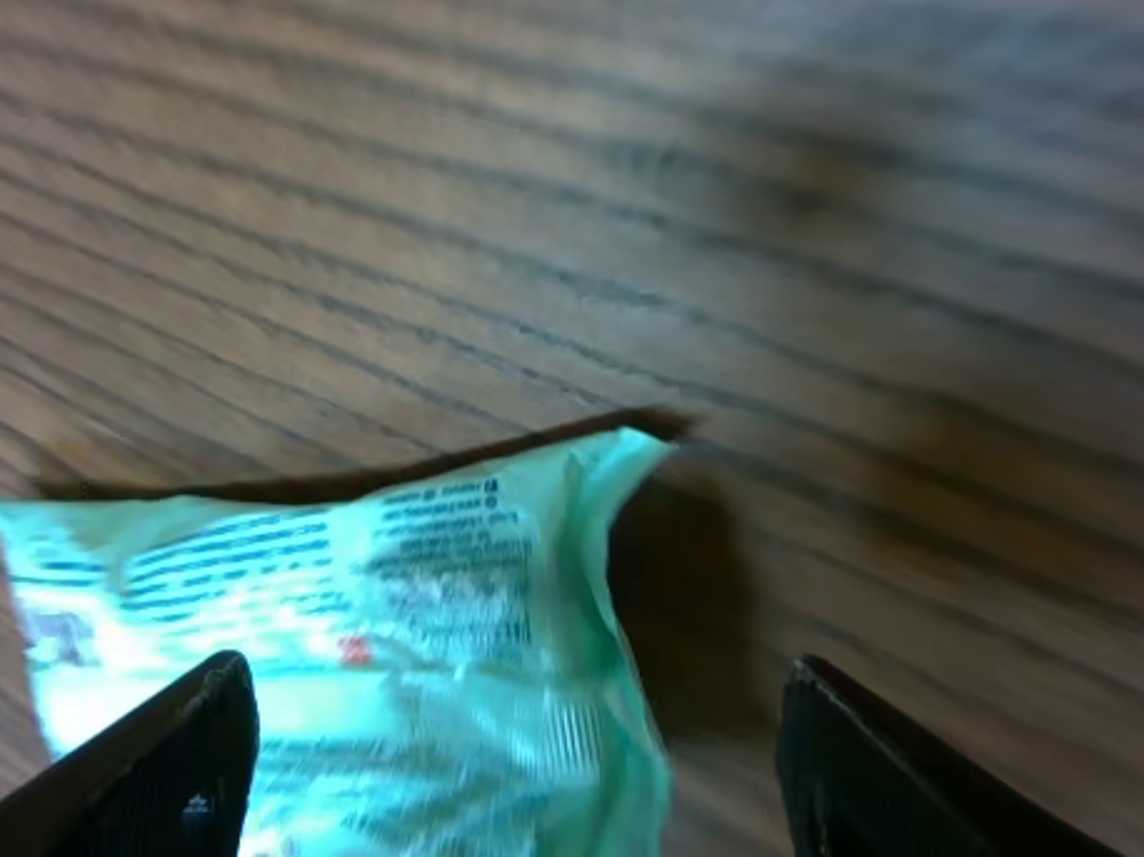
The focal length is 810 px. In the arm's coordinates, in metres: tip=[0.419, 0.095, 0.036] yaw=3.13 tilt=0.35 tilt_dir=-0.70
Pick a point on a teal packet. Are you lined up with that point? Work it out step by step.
Teal packet: pixel (410, 608)
Where the gripper would land: (560, 604)
Gap right in the image: about -0.024 m
Gap up in the image: about -0.003 m
Image right, in the arm's axes = (cos(yaw), sin(yaw)) = (cos(3.13), sin(3.13)) = (-1.000, 0.012)
Image up, in the arm's axes = (-sin(yaw), cos(yaw)) = (-0.012, -1.000)
Move = gap right * image right + gap up * image up = -0.024 * (-1.000, 0.012) + (-0.003) * (-0.012, -1.000) = (0.024, 0.003) m
New position = tip + move = (0.419, 0.095) + (0.024, 0.003) = (0.443, 0.098) m
Length of the move = sqrt(0.024^2 + 0.003^2) = 0.024 m
Lined up (within 0.02 m)? 0.024 >= 0.02, so no
